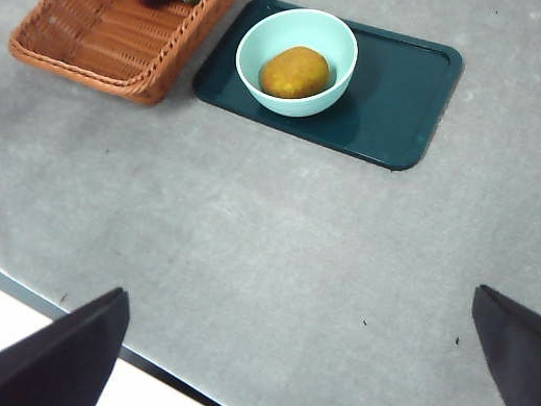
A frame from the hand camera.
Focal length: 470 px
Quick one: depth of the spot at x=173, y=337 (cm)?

It's about 41.4 centimeters away.

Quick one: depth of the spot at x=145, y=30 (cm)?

It's about 57.6 centimeters away.

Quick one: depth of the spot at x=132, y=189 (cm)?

It's about 48.8 centimeters away.

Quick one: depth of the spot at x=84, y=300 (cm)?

It's about 44.3 centimeters away.

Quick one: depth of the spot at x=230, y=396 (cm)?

It's about 38.5 centimeters away.

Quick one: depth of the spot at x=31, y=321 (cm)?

It's about 44.5 centimeters away.

